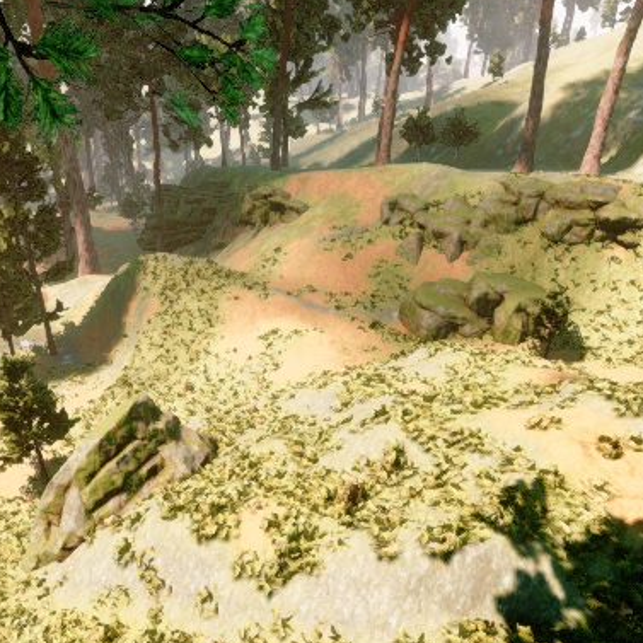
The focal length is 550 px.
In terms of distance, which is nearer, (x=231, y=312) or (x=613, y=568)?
(x=613, y=568)

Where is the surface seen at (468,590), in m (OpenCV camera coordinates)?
(2.76, 5.16, 10.30)

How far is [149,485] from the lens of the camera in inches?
604

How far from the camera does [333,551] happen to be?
1151cm

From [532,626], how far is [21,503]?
19279 mm

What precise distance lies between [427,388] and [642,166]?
30.9 meters

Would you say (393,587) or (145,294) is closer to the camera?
(393,587)

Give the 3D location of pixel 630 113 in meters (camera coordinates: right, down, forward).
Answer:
(22.57, -15.05, 46.95)

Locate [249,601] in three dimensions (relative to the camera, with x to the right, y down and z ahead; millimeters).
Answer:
(-1571, 6177, 11250)

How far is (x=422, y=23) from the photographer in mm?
49447

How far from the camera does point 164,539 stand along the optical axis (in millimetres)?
12727

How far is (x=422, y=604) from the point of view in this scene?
1034cm

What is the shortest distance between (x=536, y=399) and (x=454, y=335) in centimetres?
1587

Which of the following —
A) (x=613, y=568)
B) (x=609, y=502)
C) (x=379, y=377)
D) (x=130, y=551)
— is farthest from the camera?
(x=379, y=377)

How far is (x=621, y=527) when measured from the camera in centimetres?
1095

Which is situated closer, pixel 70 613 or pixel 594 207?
pixel 70 613

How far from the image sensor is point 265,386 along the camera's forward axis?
25.4 meters

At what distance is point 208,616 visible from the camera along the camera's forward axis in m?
11.2

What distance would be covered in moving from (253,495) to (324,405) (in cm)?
720

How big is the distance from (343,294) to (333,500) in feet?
75.4

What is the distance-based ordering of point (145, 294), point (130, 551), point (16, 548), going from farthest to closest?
1. point (145, 294)
2. point (16, 548)
3. point (130, 551)

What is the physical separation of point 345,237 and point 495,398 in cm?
2230

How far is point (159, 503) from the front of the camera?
13802mm
